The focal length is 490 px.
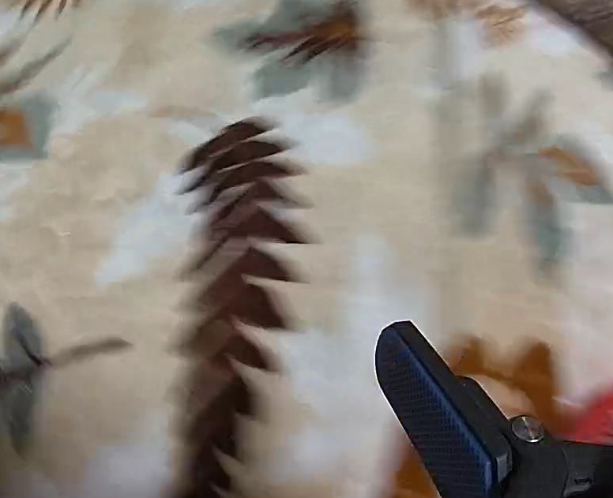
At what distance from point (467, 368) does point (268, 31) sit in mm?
258

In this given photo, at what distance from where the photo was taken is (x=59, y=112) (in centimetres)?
23.8

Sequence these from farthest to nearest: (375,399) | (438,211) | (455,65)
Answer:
(455,65) → (438,211) → (375,399)

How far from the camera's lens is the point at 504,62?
34.8 cm

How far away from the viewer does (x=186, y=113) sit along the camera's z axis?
0.258 meters

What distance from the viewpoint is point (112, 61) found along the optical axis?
263mm

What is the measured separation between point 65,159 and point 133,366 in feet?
0.388

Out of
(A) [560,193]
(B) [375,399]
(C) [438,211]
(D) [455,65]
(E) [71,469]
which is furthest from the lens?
(D) [455,65]

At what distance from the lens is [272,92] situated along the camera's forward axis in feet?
0.920

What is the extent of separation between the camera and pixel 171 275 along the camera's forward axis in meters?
0.199

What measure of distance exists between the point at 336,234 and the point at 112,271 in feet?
0.335

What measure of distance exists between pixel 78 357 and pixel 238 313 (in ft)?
0.218

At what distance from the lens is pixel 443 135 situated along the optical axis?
0.911 ft

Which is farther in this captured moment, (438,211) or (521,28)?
(521,28)

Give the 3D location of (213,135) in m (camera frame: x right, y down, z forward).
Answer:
(-0.049, -0.061, 0.250)

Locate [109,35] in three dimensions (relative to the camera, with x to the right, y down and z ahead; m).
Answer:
(-0.124, -0.139, 0.273)

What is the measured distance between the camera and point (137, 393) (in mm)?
170

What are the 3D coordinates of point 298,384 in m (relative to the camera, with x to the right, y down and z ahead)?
(-0.001, 0.053, 0.186)

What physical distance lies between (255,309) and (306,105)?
137mm

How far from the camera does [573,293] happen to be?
0.788 feet

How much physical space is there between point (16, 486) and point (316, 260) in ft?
0.506

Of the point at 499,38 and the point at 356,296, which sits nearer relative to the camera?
the point at 356,296

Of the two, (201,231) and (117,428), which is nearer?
(117,428)
